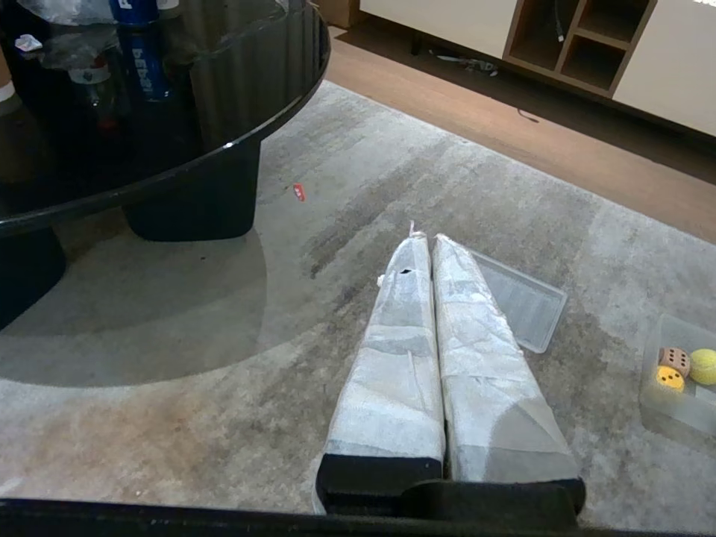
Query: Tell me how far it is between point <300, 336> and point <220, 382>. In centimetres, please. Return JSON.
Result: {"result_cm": 15.9}
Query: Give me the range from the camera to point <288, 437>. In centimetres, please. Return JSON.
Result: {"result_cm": 75.1}
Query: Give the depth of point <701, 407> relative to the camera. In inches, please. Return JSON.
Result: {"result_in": 30.5}
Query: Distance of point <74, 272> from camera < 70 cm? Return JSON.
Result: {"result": false}
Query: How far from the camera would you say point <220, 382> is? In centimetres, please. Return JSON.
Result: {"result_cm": 81.0}
